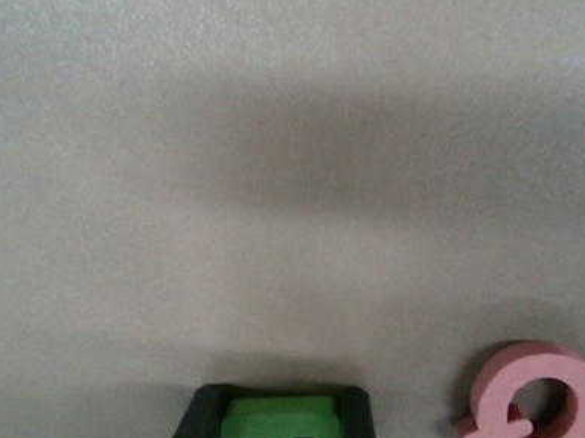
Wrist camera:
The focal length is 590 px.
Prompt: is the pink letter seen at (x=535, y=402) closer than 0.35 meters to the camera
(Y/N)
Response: Y

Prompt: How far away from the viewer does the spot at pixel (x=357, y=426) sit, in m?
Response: about 0.139 meters

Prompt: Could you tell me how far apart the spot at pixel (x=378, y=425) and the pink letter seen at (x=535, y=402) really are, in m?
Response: about 0.042 meters

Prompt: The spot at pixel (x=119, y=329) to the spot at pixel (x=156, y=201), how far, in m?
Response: about 0.036 meters

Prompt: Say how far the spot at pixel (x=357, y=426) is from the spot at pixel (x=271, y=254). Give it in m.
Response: about 0.046 meters

